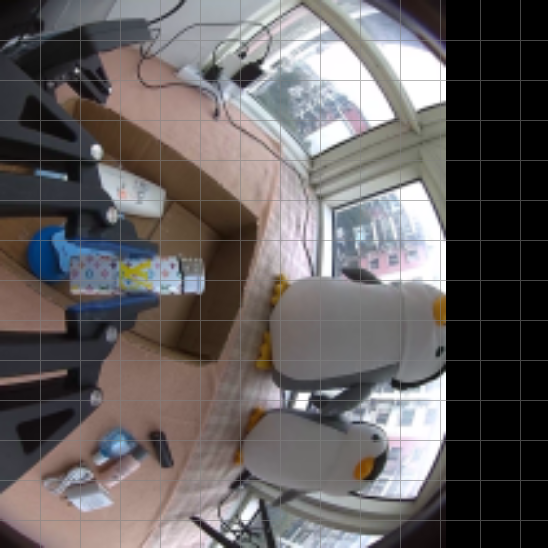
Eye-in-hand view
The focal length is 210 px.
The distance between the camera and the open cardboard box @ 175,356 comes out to 16 centimetres.
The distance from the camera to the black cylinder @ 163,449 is 17 centimetres.
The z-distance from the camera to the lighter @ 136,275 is 11 centimetres.
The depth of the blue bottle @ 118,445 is 14 centimetres.
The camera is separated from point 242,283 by 20 centimetres.
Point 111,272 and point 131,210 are 11 centimetres apart.
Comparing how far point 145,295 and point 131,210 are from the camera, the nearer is point 145,295.
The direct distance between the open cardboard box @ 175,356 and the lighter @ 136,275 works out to 8 centimetres.
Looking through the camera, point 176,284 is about 11 centimetres away.
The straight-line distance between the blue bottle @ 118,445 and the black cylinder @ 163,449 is 5 centimetres.
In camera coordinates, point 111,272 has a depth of 10 centimetres.
